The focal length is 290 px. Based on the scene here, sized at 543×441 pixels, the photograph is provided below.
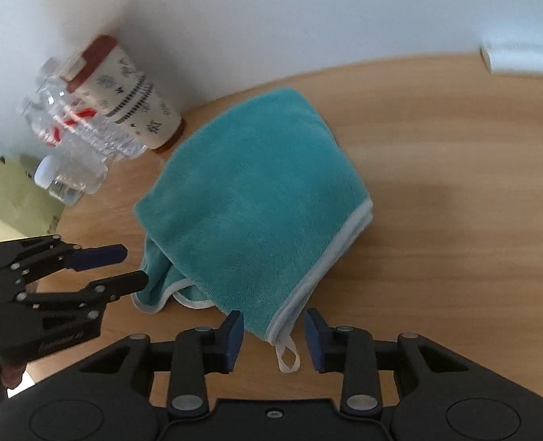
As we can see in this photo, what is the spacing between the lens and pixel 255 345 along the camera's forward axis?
0.194m

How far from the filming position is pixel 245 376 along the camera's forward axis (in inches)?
7.31

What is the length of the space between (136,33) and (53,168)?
0.978ft

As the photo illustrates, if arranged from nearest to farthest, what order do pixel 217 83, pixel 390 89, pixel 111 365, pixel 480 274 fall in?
1. pixel 111 365
2. pixel 480 274
3. pixel 390 89
4. pixel 217 83

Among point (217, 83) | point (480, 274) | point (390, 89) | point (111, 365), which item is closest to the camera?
point (111, 365)

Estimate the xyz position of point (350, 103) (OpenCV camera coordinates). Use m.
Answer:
(0.073, -0.111, 0.257)

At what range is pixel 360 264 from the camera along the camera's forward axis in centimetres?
18.8

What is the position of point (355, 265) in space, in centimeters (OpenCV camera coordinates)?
(5.6, 2.9, 18.9)

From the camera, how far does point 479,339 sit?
0.128 metres

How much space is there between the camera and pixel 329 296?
7.43 inches

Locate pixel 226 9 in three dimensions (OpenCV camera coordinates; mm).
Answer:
(-46, -222, 250)

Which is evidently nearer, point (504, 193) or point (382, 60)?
point (504, 193)

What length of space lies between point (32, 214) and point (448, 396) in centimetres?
66.7

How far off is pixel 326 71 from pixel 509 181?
0.724 feet

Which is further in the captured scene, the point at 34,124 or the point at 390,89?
the point at 34,124

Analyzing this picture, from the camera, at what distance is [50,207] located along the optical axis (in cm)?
49.4

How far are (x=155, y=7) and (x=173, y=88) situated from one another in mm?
132

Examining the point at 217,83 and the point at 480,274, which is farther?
the point at 217,83

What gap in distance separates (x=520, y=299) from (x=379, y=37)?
26.0 cm

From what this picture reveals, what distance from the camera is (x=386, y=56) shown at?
10.25 inches

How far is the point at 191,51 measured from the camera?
12.07 inches

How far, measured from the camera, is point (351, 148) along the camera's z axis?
23.3 cm

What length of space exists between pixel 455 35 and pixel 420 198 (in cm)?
18.4
